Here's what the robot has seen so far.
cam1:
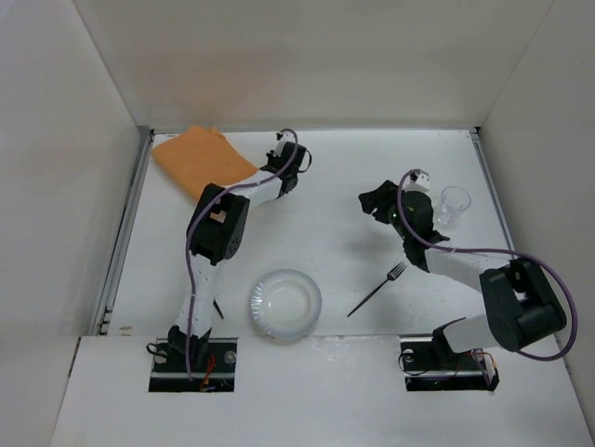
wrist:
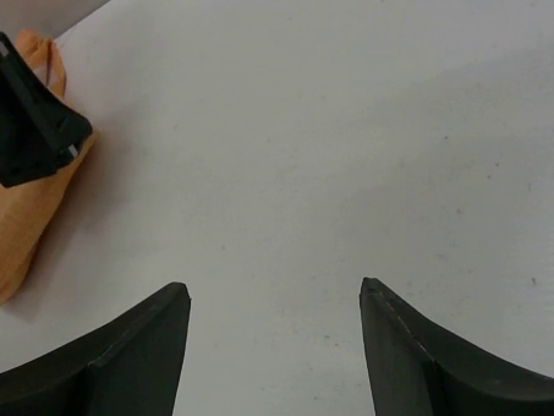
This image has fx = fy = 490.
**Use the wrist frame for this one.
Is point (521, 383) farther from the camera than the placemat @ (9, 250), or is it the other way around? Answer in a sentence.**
Of the pair point (521, 383) and the placemat @ (9, 250), the one farther out is the placemat @ (9, 250).

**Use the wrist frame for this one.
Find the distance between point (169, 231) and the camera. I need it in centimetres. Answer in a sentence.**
The distance between the lens and point (169, 231) is 37.4 centimeters.

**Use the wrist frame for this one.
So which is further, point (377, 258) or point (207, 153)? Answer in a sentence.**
Of point (377, 258) and point (207, 153), the more remote from the camera is point (207, 153).

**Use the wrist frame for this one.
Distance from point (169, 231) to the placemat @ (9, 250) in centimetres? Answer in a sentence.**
As the crow flies, the placemat @ (9, 250) to point (169, 231) is 19.0 centimeters.

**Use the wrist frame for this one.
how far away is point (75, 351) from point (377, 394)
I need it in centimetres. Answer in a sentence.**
Point (75, 351) lies at a distance from point (377, 394) of about 7.5 centimeters.

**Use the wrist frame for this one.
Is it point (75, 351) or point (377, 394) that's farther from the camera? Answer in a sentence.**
As for point (75, 351) and point (377, 394), the farther away is point (377, 394).

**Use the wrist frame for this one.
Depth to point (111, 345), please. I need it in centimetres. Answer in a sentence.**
Along the camera's viewing axis, point (111, 345) is 9.4 centimeters out.

